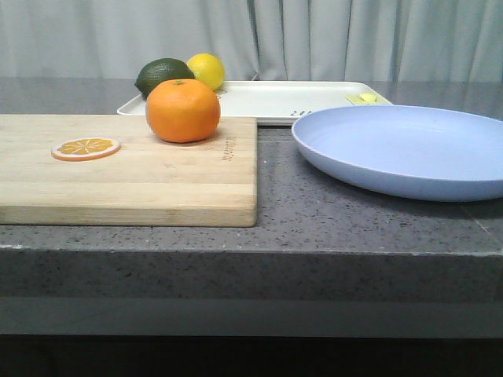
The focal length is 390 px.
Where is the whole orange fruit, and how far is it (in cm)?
(178, 111), 35.6 cm
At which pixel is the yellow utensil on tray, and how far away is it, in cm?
(364, 98), 60.4 cm
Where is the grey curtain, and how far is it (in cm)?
(40, 39), 80.4 cm
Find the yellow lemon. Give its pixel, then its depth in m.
(207, 68), 0.641 m
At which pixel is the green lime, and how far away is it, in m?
(156, 71), 0.585 m
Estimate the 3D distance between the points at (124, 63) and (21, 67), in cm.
22.3
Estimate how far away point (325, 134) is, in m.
0.430
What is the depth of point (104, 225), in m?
0.267
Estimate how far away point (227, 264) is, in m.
0.248
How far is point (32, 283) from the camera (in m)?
0.256
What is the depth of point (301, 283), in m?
0.253
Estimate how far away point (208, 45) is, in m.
0.816
